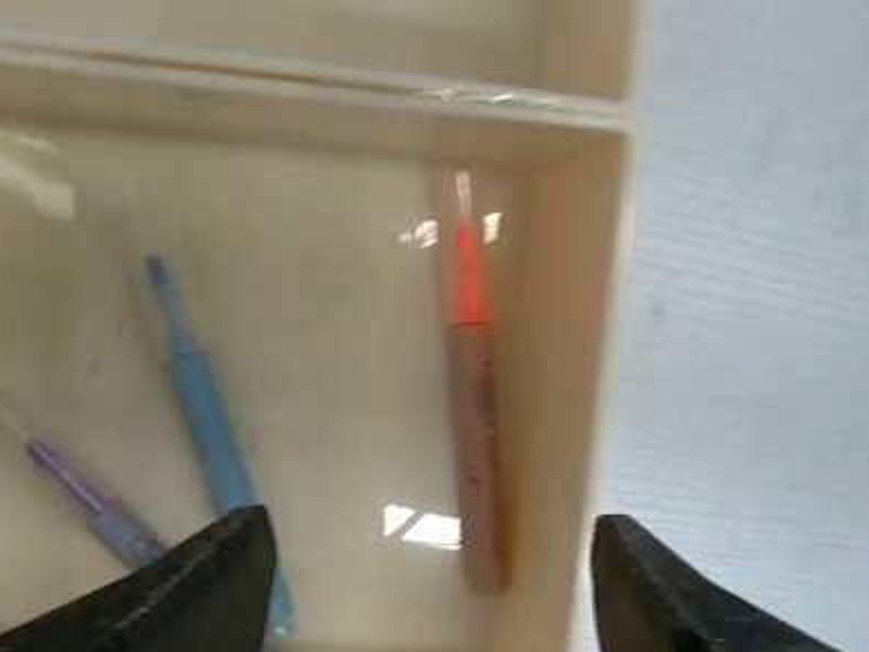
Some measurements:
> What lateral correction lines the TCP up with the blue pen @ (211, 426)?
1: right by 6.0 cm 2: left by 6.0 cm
2
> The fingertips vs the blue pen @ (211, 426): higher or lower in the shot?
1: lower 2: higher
1
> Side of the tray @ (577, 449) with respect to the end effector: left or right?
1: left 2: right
2
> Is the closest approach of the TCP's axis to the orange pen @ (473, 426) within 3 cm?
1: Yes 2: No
2
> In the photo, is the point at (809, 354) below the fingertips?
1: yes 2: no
2
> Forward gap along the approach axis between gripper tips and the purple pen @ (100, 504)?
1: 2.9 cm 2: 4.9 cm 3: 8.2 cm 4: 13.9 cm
2
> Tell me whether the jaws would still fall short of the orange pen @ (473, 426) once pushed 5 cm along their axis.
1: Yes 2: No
1
